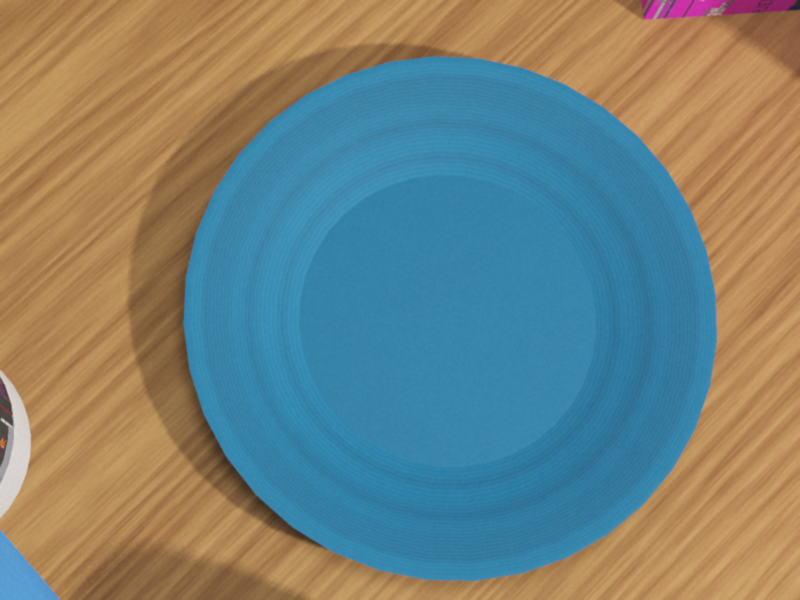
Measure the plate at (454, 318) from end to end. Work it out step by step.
Physical size ≈ 21.9 cm
Endpoints: (184, 318), (716, 318)
Apparent size = 716 - 184 = 532 px
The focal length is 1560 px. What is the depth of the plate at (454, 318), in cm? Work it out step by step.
Depth = focal length · physical size / apparent size = 1560 · 21.9 / 532 = 64.2 cm
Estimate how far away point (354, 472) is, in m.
0.64
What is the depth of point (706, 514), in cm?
65.1
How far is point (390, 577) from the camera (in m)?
0.64
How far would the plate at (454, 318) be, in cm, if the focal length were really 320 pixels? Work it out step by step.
Depth = focal length · physical size / apparent size = 320 · 21.9 / 532 = 13.2 cm
